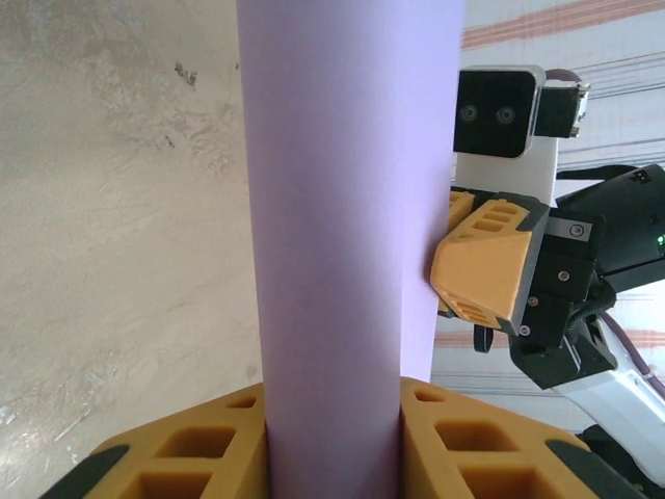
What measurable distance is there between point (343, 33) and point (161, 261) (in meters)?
0.31

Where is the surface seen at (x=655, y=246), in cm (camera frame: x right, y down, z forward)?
(19.1, 0.0, 23.5)

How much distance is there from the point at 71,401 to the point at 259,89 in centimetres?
26.7

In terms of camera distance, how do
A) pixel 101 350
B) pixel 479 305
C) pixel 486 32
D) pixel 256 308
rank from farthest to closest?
pixel 486 32
pixel 256 308
pixel 101 350
pixel 479 305

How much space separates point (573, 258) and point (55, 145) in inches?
11.77

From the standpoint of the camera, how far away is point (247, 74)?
0.203 ft

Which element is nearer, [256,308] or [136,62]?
[136,62]

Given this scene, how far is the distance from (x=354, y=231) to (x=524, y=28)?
695 millimetres

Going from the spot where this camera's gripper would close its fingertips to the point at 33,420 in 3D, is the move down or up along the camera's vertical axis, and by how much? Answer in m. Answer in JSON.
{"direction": "down", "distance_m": 0.064}

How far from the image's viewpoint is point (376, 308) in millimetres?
65

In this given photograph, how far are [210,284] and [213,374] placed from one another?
86 millimetres

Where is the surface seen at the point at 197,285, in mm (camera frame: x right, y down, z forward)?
(-120, 35, 371)

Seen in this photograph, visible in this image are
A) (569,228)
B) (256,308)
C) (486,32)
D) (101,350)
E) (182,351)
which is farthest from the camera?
(486,32)

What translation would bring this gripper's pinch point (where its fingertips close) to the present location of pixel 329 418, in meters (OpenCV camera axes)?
(-0.001, -0.006, -0.027)

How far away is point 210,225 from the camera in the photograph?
1.293 ft

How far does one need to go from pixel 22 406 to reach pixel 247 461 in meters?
0.23

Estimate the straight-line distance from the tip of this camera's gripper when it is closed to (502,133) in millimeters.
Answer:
162

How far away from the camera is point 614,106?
59.8 cm

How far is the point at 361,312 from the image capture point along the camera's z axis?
64mm

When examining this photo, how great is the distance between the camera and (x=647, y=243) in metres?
0.23

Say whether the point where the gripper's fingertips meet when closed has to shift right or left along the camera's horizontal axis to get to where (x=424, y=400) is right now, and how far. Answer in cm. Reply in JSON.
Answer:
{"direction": "right", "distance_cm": 1.8}

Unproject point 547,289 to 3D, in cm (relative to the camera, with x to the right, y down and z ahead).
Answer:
(10.6, 2.1, 19.5)

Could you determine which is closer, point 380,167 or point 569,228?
point 380,167

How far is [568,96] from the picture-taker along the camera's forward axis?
17.9 centimetres

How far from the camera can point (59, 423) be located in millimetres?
240

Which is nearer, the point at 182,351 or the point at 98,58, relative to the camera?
the point at 98,58

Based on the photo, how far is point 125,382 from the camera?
287 millimetres
